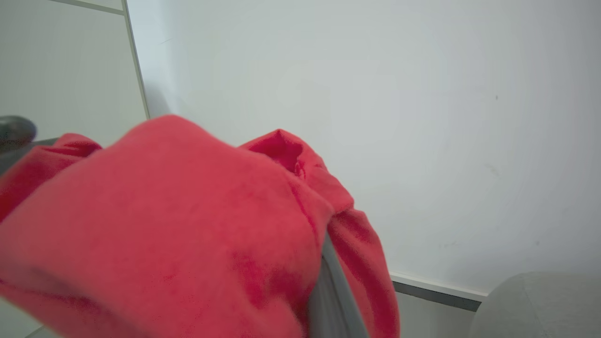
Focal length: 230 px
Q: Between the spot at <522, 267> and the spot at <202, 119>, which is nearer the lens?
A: The spot at <522, 267>.
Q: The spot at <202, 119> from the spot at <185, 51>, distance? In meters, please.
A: 0.236m.
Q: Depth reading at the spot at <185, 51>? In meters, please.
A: 0.806m.
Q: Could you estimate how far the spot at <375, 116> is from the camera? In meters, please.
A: 0.610m.
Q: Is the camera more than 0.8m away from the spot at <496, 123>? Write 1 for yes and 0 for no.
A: 0
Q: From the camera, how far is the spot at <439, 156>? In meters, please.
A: 0.575m.
